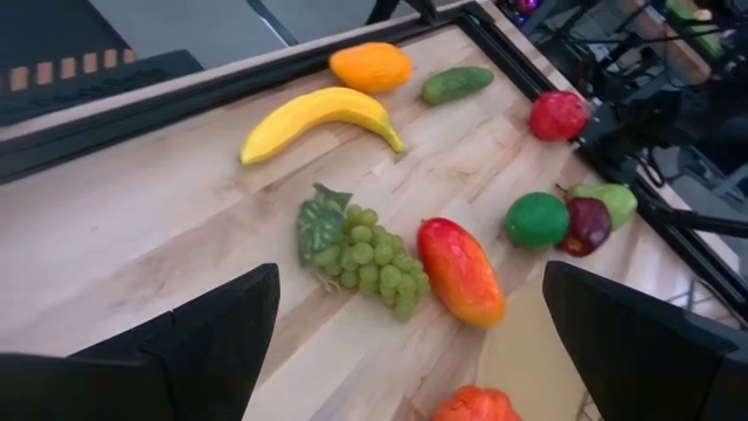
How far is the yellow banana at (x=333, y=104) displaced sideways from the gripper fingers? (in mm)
Something like 59 mm left.
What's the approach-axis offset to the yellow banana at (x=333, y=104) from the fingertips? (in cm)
That'd be 32.7 cm.
